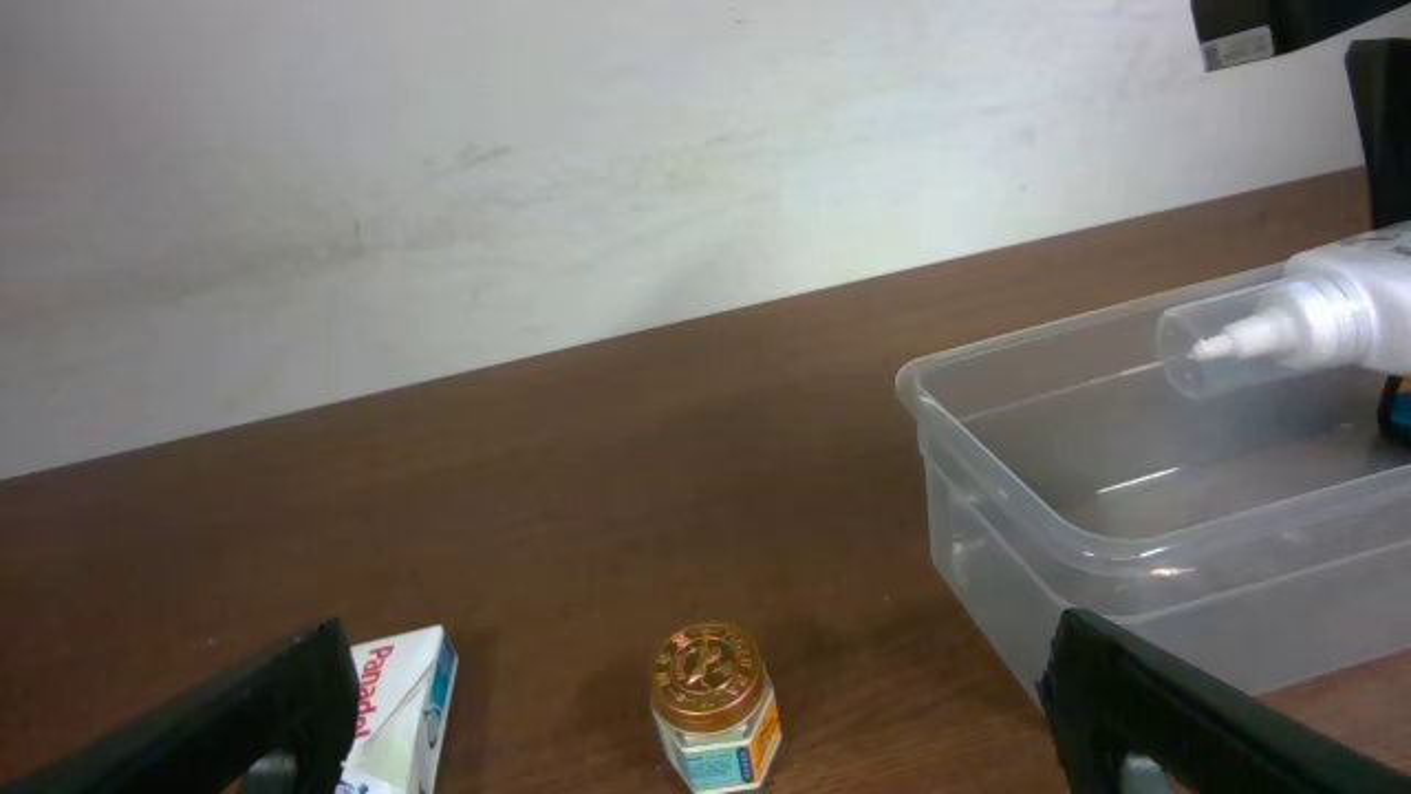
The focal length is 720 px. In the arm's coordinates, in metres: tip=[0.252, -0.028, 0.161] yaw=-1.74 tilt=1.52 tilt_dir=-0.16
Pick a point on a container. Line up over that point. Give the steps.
Container: at (713, 687)
Where the gripper would land: below the image
Offset right in the image ≈ -0.017 m
Offset up in the image ≈ 0.093 m
Image right, in the arm's axes = (cos(yaw), sin(yaw)) = (cos(-1.74), sin(-1.74)) = (-0.168, -0.986)
Image up, in the arm's axes = (-sin(yaw), cos(yaw)) = (0.986, -0.168)
Move = offset right × image right + offset up × image up = -0.017 × (-0.168, -0.986) + 0.093 × (0.986, -0.168) = (0.095, 0.001) m
New position = tip + move = (0.252, -0.028) + (0.095, 0.001) = (0.347, -0.027) m
Length of the move = √(0.095² + 0.001²) = 0.095 m
Lined up to begin with (within 0.02 m)? 0.095 ≥ 0.02, so no
